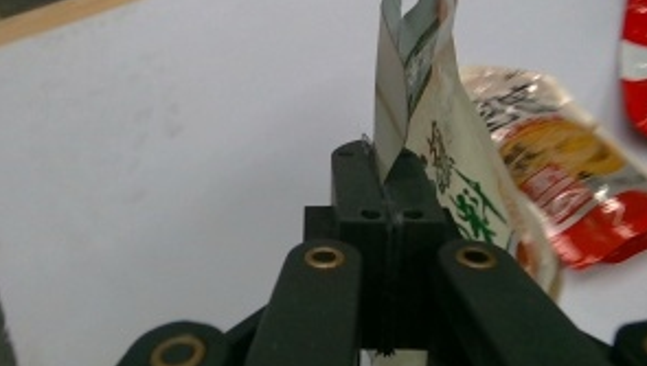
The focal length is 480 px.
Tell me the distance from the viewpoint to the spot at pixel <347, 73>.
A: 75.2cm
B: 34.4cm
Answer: B: 34.4cm
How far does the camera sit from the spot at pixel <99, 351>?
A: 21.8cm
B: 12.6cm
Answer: A: 21.8cm
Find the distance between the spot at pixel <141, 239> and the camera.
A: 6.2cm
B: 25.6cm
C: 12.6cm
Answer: B: 25.6cm
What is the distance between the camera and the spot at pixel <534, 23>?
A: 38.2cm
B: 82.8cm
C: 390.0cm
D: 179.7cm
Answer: A: 38.2cm
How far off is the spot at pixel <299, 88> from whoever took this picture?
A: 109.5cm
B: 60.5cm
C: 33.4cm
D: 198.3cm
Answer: C: 33.4cm
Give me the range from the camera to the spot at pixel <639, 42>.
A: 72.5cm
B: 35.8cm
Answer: B: 35.8cm
